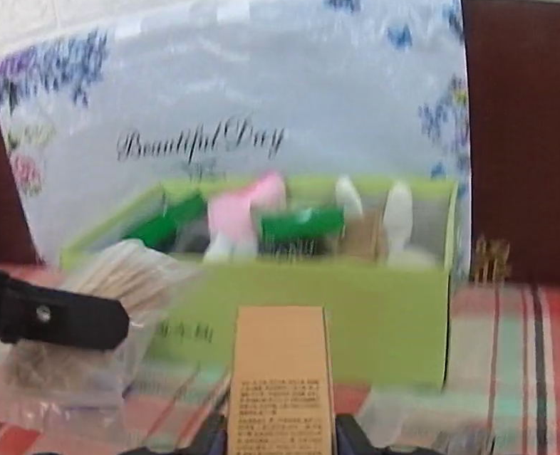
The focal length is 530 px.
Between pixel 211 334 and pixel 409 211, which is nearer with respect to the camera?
pixel 211 334

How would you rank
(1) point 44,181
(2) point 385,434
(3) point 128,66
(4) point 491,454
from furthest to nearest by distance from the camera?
(1) point 44,181 > (3) point 128,66 > (2) point 385,434 > (4) point 491,454

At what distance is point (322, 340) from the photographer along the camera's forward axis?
0.505ft

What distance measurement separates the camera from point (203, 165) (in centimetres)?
48.9

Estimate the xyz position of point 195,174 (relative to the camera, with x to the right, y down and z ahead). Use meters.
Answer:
(-0.079, -0.051, 0.496)

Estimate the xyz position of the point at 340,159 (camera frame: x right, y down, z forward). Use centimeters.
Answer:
(5.1, -5.9, 44.6)

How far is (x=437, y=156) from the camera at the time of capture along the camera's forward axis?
16.51 inches

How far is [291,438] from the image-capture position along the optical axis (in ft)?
0.413

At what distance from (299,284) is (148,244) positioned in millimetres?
170

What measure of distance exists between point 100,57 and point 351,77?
0.242 m

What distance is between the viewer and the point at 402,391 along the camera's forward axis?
322mm

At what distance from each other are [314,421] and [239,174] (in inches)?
14.51

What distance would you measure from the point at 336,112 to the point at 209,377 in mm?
234

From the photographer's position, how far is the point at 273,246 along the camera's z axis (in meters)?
0.382

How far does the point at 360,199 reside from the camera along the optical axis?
445mm

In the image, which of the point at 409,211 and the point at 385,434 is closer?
the point at 385,434

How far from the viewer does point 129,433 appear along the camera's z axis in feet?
1.029

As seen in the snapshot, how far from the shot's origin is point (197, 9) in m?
0.447

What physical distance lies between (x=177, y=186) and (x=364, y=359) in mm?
268

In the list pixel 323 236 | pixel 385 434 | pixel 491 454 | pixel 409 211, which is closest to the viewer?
pixel 491 454

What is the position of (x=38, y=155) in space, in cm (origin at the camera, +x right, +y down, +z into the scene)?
(-26.6, -8.6, 54.3)

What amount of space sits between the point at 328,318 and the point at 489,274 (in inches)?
7.90
